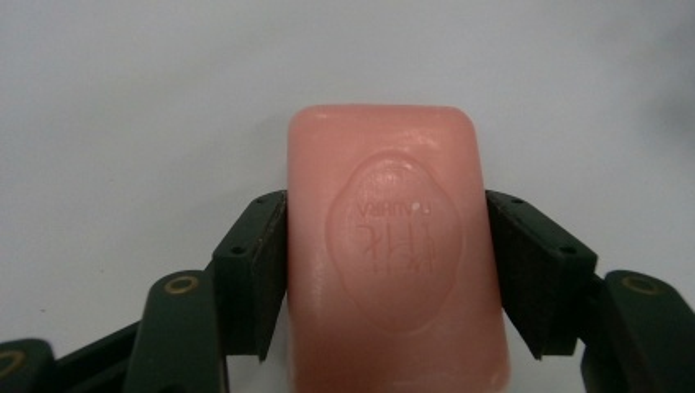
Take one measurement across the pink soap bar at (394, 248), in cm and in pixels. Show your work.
Actual size ≈ 4.7 cm
Opposite edges: (289, 248), (490, 248)
Size in pixels = 490 - 289 = 201 px
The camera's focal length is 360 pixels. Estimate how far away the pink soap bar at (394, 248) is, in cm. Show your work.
Depth = focal length × actual size / size in pixels = 360 × 4.7 / 201 = 8.4 cm
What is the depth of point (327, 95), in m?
0.13
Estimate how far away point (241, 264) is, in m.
0.07
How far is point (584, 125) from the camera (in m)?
0.13
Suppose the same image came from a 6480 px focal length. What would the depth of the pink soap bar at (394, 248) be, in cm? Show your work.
Depth = focal length × actual size / size in pixels = 6480 × 4.7 / 201 = 151.5 cm
